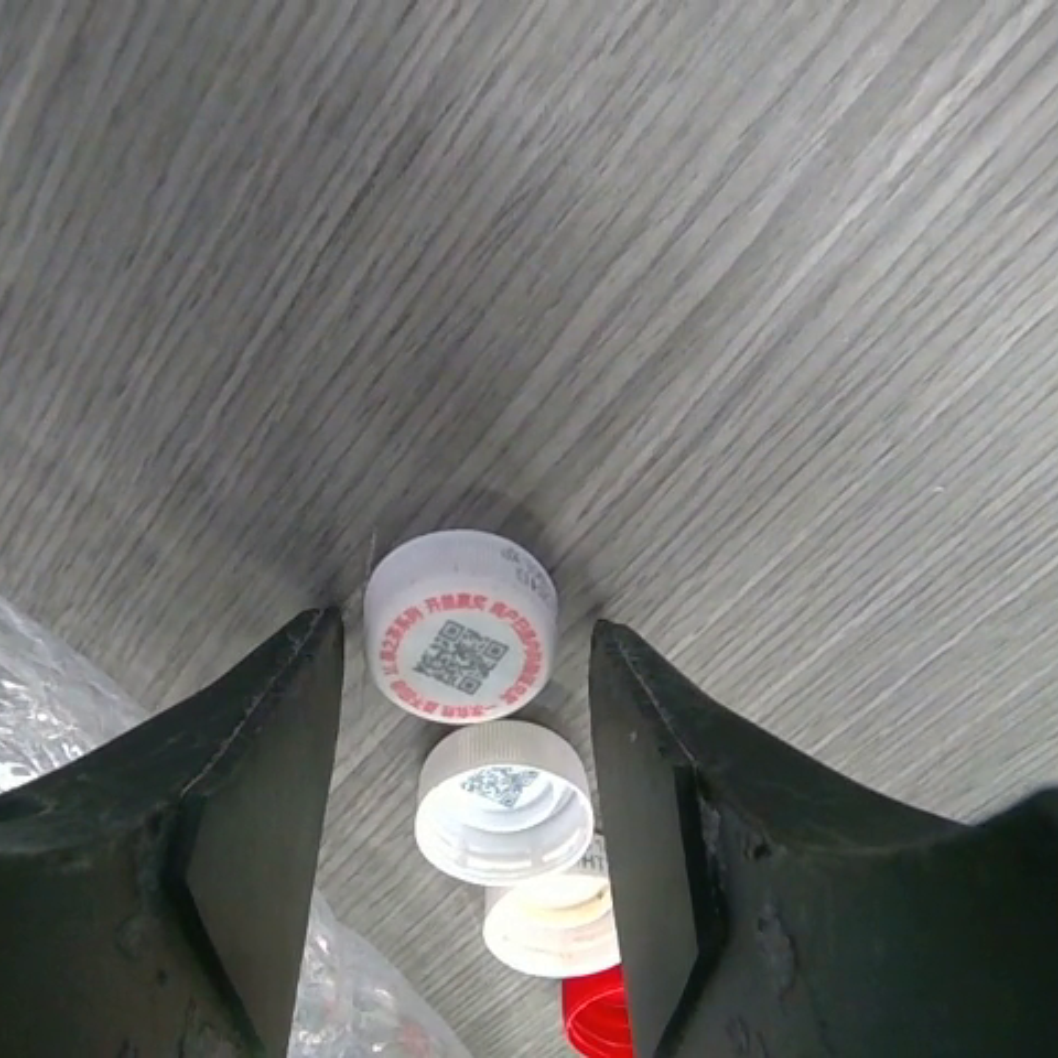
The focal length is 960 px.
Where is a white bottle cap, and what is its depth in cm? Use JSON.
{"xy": [457, 596], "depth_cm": 13.7}
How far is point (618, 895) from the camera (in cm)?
11.3
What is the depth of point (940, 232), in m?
0.120
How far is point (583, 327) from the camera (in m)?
0.127
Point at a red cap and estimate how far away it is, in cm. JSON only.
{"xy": [594, 992], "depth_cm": 19.3}
